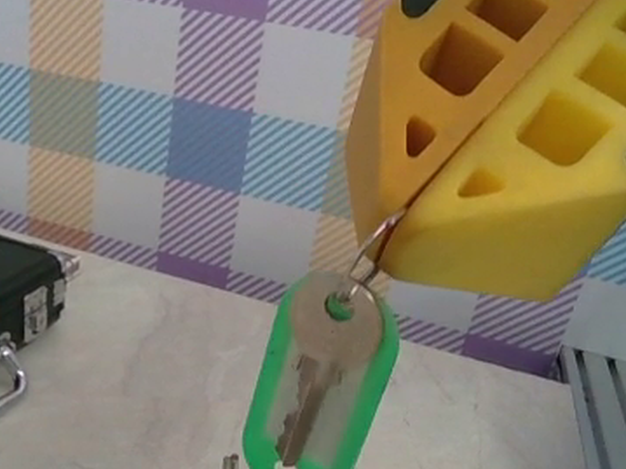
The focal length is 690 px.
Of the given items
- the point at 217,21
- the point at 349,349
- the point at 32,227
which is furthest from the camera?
the point at 32,227

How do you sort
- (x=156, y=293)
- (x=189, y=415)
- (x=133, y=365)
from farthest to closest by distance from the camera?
(x=156, y=293) > (x=133, y=365) > (x=189, y=415)

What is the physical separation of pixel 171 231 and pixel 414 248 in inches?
27.02

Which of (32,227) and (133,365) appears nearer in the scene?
(133,365)

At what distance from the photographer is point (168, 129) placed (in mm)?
738

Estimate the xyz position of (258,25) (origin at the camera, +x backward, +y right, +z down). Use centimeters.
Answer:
(-68.5, -5.4, -20.3)

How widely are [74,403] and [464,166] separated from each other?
1.404 ft

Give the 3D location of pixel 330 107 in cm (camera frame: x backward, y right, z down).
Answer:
(-69.4, 1.5, -12.4)

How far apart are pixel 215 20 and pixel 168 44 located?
0.187ft

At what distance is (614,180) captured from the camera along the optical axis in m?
0.106

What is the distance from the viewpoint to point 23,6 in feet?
2.389

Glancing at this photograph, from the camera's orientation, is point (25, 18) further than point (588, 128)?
Yes

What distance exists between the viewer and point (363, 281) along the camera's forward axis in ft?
0.371

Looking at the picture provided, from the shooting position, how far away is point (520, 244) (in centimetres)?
11.2

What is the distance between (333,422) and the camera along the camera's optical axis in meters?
0.114

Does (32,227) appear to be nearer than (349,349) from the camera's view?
No

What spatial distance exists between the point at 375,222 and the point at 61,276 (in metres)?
0.478

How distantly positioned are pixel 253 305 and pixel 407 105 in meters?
0.563

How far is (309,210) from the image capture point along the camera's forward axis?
28.71 inches

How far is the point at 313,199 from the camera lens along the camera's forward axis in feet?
2.381

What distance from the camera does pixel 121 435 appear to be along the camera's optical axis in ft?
1.466

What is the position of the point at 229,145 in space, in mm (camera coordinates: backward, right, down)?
(-728, -89, -93)
